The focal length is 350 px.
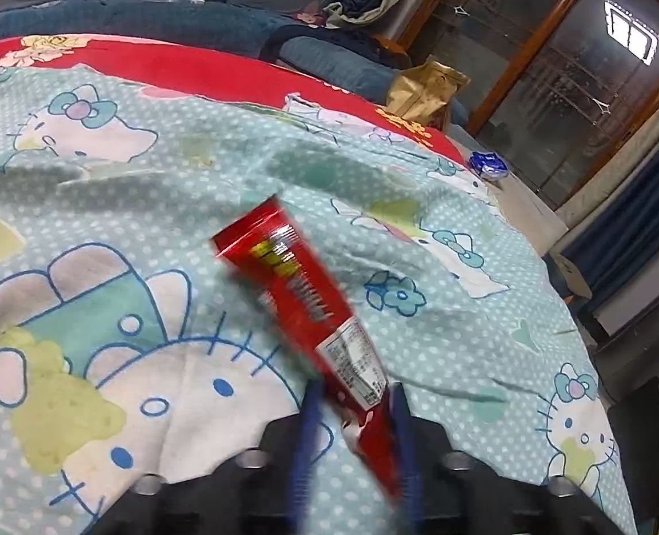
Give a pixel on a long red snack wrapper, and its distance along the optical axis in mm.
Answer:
(301,309), 107 mm

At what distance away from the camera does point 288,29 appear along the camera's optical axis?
5.346 feet

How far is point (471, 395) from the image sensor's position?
147 millimetres

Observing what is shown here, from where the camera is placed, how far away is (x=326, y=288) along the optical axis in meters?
0.111

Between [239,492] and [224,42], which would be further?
[224,42]

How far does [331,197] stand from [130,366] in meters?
0.130

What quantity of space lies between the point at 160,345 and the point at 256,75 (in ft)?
1.118

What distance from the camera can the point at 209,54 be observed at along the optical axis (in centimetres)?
35.6

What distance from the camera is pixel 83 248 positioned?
0.358ft

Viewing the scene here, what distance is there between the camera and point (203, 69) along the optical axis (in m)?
0.311

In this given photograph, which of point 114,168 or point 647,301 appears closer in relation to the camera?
point 114,168

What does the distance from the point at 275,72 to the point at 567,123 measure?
2169 mm

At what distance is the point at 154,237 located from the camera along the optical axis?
0.125 metres

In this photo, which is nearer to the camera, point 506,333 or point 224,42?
point 506,333

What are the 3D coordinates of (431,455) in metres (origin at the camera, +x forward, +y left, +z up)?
(0.078, -0.026, -0.048)

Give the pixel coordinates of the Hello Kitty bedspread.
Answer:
(72, 274)

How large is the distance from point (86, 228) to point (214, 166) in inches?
2.79

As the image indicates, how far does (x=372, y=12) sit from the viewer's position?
1912 millimetres

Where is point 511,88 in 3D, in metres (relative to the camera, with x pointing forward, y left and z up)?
(1.868, -1.155, 1.218)
